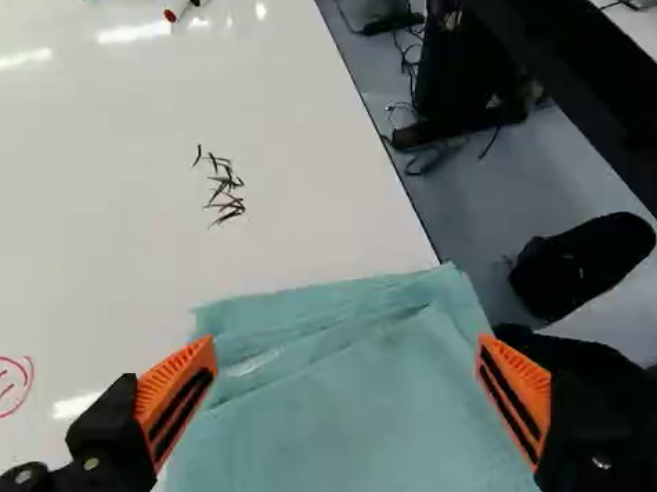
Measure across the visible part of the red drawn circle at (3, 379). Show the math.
Actual size ≈ 4.8 cm
Endpoints: (3, 355), (3, 418)
Size in the image = 418 - 355 = 63 px
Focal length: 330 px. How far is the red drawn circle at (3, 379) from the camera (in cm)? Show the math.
Distance from the camera = focal length × actual size / size in the image = 330 × 4.8 / 63 = 25.1 cm
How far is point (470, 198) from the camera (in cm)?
126.8
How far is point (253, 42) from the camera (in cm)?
42.2
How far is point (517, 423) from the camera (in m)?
0.137
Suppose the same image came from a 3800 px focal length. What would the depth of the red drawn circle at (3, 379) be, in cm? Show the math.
Distance from the camera = focal length × actual size / size in the image = 3800 × 4.8 / 63 = 289.5 cm
